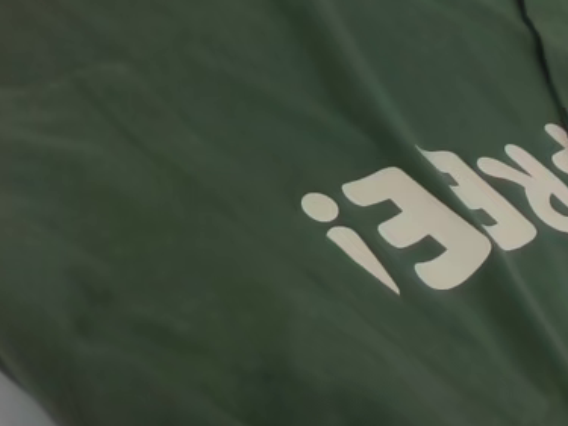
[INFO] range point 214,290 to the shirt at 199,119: 0.082 m
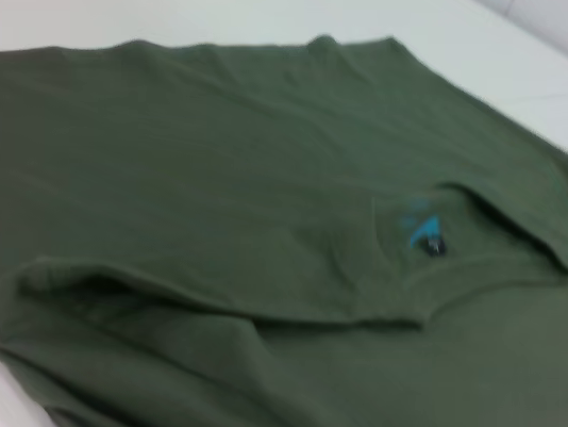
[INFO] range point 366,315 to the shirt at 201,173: 0.139 m
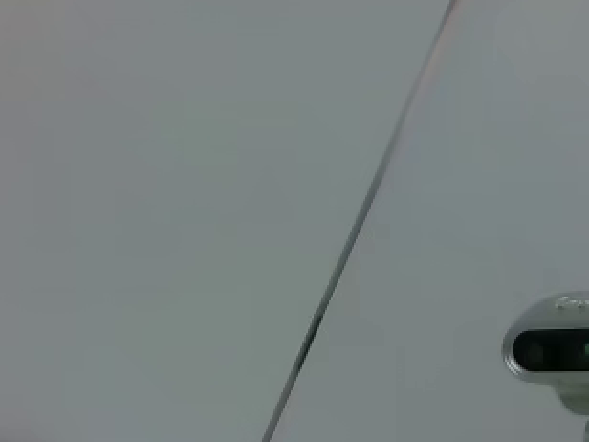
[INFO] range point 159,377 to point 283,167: 0.186 m
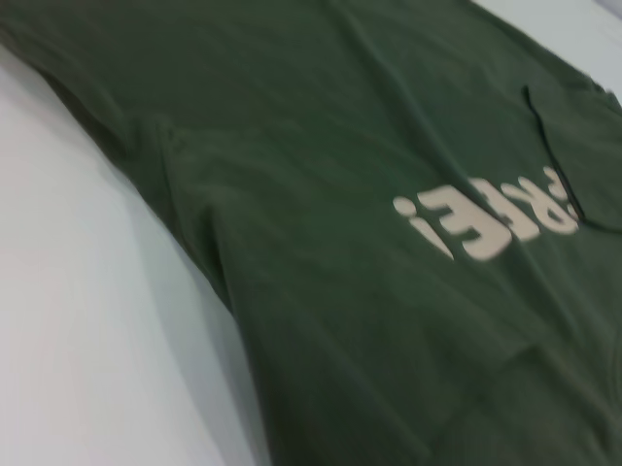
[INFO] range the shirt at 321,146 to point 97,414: 0.204 m
